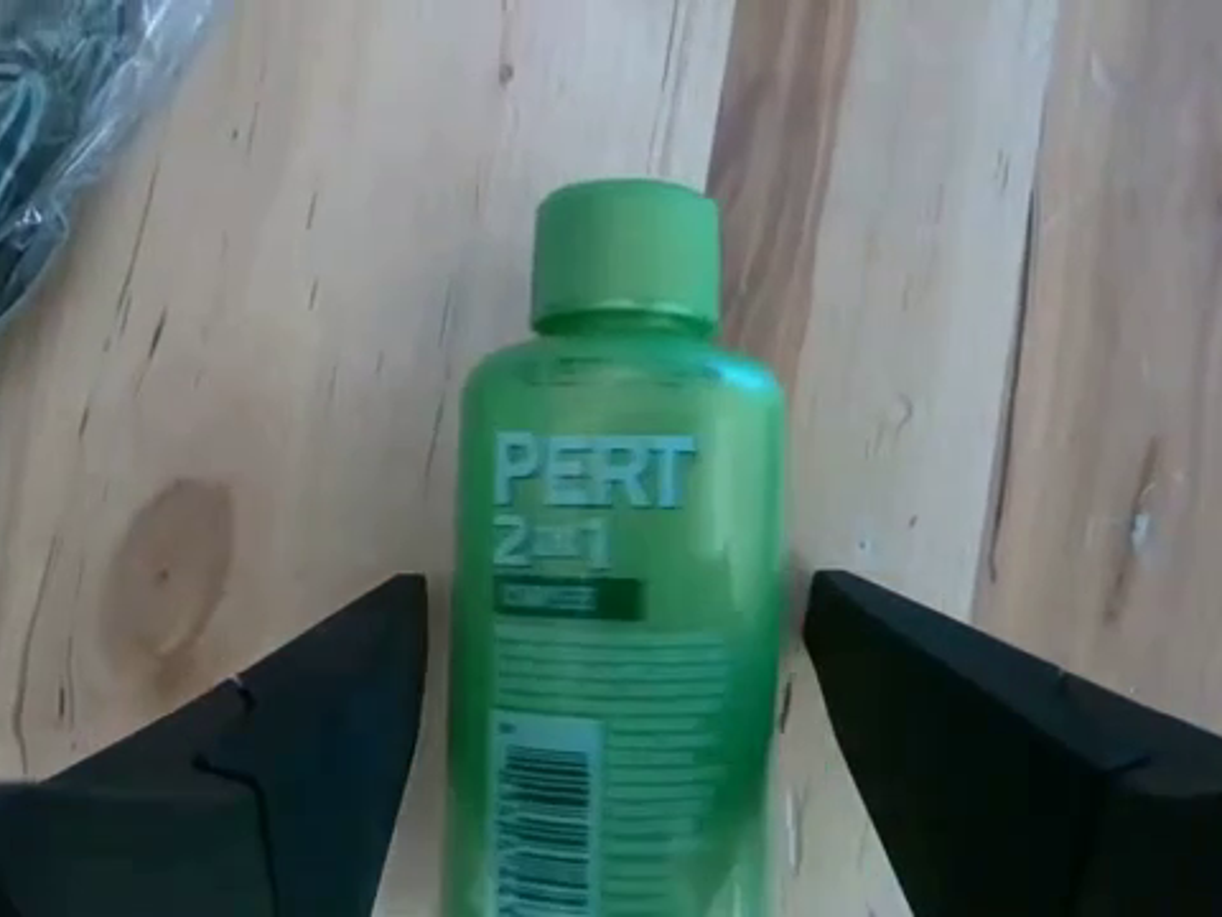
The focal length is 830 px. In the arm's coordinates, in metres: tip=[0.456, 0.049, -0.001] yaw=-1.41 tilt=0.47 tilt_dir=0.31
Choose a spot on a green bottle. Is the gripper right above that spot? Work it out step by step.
Green bottle: pixel (622, 421)
Where the gripper would land: (636, 597)
Gap right in the picture ≈ -0.002 m
Gap up in the picture ≈ 0.020 m
Picture right, in the arm's axes = (cos(yaw), sin(yaw)) = (cos(-1.41), sin(-1.41)) = (0.160, -0.987)
Picture up, in the arm's axes = (-sin(yaw), cos(yaw)) = (0.987, 0.160)
Move = gap right × picture right + gap up × picture up = -0.002 × (0.160, -0.987) + 0.020 × (0.987, 0.160) = (0.019, 0.005) m
Goal = tip + move = (0.456, 0.049) + (0.019, 0.005) = (0.475, 0.054) m
Distance to move = √(0.019² + 0.005²) = 0.01965 m
Lined up (within 0.02 m)? 0.01965 < 0.02, so yes
